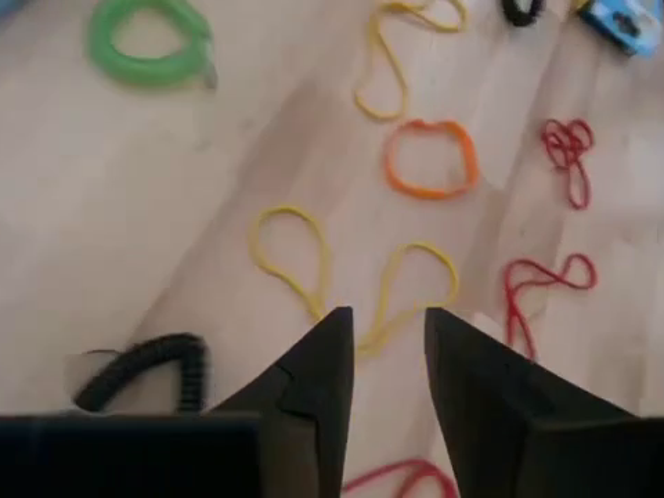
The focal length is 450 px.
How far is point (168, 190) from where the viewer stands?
188 mm

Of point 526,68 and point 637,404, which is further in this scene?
point 526,68

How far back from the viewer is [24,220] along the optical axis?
0.539 ft

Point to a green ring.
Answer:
[154,33]

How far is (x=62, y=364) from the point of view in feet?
0.515

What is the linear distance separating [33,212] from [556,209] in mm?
283

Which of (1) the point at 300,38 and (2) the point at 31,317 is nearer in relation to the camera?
(2) the point at 31,317

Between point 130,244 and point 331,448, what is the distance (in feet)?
0.445

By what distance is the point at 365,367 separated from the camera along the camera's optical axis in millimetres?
202

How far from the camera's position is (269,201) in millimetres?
205

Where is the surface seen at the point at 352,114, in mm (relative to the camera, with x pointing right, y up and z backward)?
(11, 72, -238)

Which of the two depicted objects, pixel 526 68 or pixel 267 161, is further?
pixel 526 68

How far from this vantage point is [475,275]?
243 millimetres

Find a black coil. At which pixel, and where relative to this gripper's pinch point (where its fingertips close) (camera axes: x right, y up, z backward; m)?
(140, 357), offset (-0.083, -0.019, -0.052)

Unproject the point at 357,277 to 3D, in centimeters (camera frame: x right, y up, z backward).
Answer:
(1.2, -1.4, -21.3)

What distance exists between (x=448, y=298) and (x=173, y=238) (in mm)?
137

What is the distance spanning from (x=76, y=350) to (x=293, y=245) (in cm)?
9.3

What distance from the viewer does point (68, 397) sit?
0.155 m

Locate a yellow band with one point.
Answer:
[385,302]

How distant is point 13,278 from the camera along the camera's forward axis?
15.8 centimetres
